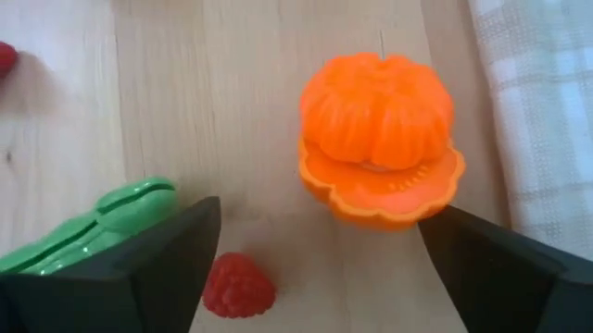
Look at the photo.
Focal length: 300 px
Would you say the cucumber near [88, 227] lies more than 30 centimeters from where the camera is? No.
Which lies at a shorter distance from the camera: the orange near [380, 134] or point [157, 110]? orange near [380, 134]
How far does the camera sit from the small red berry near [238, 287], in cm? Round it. 11
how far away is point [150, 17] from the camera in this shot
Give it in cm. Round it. 16
